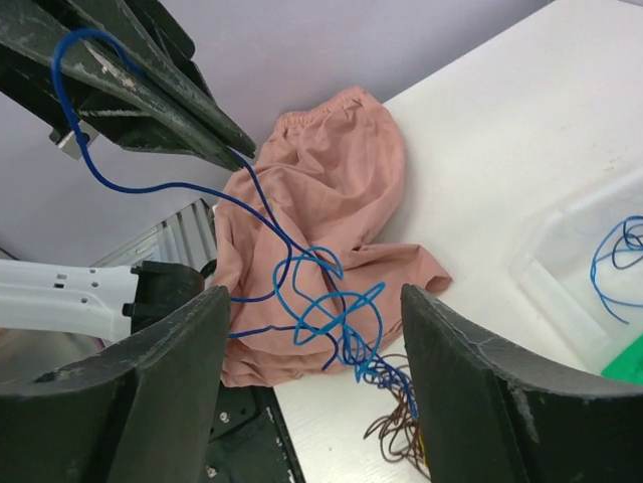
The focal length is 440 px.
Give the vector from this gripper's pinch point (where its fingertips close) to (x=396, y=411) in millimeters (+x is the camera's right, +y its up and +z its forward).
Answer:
(74, -142, 259)

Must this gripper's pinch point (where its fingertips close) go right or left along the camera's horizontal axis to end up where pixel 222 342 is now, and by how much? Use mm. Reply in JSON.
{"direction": "left", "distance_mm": 28}

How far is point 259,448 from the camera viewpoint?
43.6cm

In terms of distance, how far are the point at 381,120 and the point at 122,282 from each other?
417mm

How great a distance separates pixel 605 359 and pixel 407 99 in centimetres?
49.1

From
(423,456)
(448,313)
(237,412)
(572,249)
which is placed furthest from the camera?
(237,412)

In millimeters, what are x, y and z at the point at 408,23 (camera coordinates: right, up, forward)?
(139, 349, 696)

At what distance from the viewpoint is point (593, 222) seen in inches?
15.67

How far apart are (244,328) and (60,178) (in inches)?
15.09

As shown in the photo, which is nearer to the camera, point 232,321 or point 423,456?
point 423,456

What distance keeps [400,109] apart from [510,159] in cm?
21.2

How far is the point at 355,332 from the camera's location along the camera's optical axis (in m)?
0.46

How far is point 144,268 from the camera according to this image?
16.95 inches

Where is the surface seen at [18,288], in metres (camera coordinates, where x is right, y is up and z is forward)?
(-0.268, -0.041, 0.378)

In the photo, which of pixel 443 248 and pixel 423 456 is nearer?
pixel 423 456

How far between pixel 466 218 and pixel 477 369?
46.1cm

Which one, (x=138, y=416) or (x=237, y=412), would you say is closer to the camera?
(x=138, y=416)

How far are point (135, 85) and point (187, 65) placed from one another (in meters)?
0.06

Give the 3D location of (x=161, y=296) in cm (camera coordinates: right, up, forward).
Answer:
(-15.5, -5.3, 41.7)

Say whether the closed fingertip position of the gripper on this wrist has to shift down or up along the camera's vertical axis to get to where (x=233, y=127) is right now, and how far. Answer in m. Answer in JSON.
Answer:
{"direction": "up", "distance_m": 0.057}

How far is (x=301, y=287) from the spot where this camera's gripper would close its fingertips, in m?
0.35

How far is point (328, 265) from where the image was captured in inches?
20.03

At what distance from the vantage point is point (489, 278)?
45.8 centimetres

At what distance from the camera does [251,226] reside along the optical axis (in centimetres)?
58.7

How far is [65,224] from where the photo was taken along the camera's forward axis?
69.0cm

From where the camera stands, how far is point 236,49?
24.53 inches

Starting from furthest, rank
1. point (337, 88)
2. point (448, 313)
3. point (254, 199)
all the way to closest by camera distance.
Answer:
1. point (337, 88)
2. point (254, 199)
3. point (448, 313)
